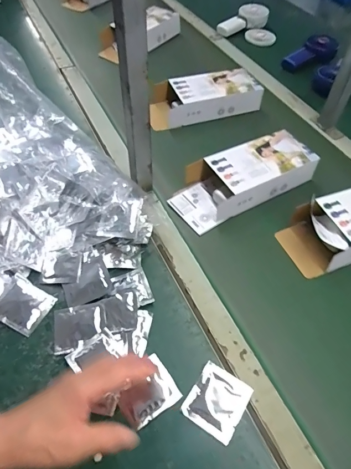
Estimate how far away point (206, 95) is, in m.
0.765
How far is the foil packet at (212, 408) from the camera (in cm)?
41.7
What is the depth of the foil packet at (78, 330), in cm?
46.7
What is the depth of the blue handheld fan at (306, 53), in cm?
93.5
